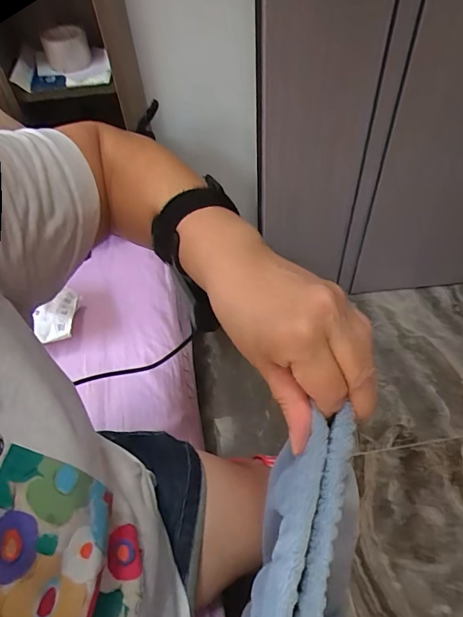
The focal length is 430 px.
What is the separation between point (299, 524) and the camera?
0.692 feet

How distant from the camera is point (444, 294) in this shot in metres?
1.263

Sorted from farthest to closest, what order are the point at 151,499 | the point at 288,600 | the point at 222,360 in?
1. the point at 222,360
2. the point at 151,499
3. the point at 288,600

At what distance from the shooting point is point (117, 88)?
2.856 feet

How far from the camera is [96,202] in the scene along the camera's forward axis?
31.7cm

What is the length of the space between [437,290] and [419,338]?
18.5cm

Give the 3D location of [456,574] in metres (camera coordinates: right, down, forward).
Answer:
(0.444, 0.524, 0.852)

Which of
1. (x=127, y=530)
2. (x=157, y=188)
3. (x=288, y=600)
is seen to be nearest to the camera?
(x=288, y=600)

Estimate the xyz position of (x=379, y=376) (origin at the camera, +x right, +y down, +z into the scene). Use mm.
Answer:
(380, 175, 1108)

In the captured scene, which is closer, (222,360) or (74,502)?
(74,502)

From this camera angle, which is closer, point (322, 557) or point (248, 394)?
point (322, 557)

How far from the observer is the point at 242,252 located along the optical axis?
0.261 meters

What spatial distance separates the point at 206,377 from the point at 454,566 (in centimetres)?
68.3

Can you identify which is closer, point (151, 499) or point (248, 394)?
point (151, 499)

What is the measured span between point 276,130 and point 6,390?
1.117 meters

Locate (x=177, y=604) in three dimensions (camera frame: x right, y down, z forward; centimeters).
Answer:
(-5.3, 29.2, 42.6)

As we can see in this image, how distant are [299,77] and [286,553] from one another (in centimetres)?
100.2

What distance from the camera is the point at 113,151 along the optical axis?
13.10 inches

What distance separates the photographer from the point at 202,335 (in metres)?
1.240

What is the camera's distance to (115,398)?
661 mm

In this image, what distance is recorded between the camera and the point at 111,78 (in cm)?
86.3

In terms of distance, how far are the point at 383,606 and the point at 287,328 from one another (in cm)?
87.5

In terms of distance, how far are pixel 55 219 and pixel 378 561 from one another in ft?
3.012
